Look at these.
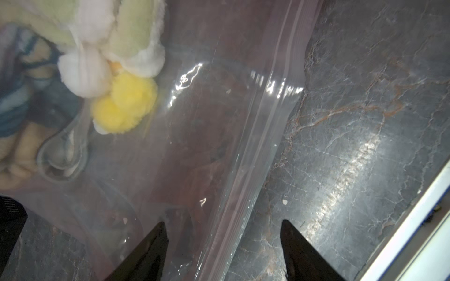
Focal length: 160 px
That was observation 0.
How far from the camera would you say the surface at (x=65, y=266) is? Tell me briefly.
Close to 26.0 cm.

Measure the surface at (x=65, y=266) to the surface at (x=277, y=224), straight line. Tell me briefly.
Around 35.2 cm, point to point.

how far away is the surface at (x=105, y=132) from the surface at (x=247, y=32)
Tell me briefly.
roughly 23.9 cm

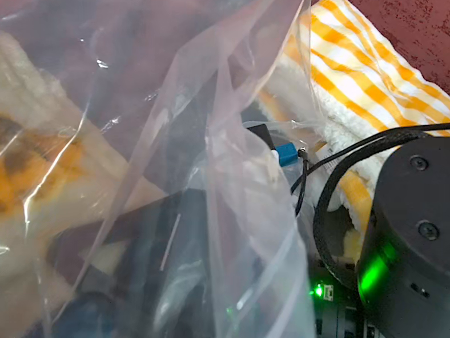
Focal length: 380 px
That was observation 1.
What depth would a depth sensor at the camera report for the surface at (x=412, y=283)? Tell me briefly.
12.9 cm or so.

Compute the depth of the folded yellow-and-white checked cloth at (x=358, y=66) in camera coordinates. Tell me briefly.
It's 37.4 cm away.

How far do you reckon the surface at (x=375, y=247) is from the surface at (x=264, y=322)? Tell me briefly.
Close to 6.9 cm.

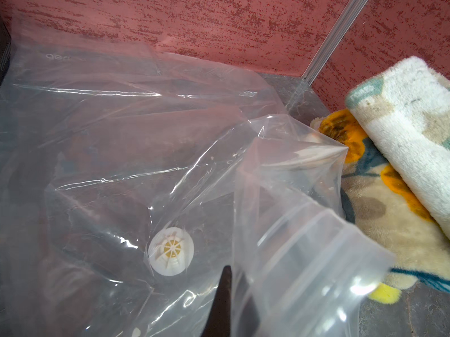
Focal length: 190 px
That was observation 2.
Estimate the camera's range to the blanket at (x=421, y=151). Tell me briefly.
Maybe 21.5 cm.

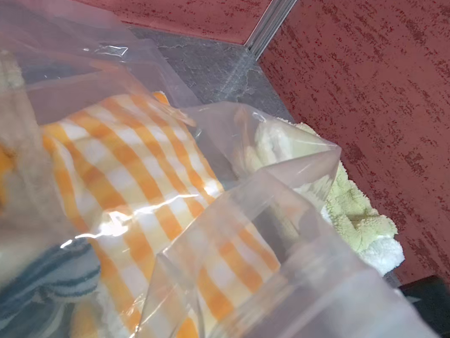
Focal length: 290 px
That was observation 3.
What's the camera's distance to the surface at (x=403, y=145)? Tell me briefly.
Estimated at 54.9 cm.

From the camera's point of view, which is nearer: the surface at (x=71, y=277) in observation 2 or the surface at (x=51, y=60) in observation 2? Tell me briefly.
Looks like the surface at (x=71, y=277) in observation 2.

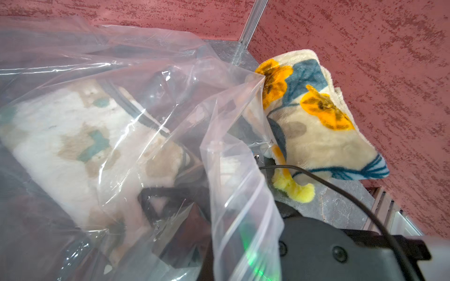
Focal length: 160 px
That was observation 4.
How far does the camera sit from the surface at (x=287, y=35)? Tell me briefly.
The surface at (x=287, y=35) sits about 59.2 cm away.

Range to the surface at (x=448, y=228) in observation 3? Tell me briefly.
It's about 51.1 cm away.

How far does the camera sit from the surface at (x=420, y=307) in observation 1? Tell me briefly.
Roughly 13.4 cm from the viewpoint.

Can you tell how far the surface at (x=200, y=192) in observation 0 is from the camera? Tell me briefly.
I'd say 18.8 cm.

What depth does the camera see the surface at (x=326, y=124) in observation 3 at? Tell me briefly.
Around 64.6 cm.

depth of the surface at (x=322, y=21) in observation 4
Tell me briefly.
The camera is 49.9 cm from the surface at (x=322, y=21) in observation 4.

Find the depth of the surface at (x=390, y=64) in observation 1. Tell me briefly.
The camera is 42.8 cm from the surface at (x=390, y=64) in observation 1.

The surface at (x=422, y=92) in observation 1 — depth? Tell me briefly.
Estimated at 41.2 cm.

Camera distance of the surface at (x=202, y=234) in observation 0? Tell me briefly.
18.5 cm, roughly.

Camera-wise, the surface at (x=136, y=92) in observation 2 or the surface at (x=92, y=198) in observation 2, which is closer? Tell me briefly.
The surface at (x=92, y=198) in observation 2 is closer to the camera.

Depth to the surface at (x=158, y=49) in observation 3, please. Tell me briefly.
About 49.1 cm from the camera.

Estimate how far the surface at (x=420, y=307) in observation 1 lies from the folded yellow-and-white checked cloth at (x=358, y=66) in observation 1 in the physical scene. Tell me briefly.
My estimate is 28.8 cm.

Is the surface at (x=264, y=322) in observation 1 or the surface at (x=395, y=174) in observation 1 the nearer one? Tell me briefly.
The surface at (x=264, y=322) in observation 1 is nearer the lens.

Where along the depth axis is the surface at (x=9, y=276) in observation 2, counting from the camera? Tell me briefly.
It's 19.3 cm away.

